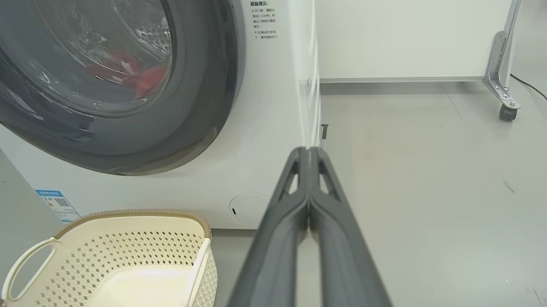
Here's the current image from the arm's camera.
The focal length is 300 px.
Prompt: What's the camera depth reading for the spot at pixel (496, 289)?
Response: Roughly 18.9 inches

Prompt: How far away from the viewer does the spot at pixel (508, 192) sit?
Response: Roughly 24.8 inches

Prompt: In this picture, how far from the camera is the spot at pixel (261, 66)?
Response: Roughly 15.0 inches

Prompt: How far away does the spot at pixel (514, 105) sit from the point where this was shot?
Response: Roughly 31.1 inches

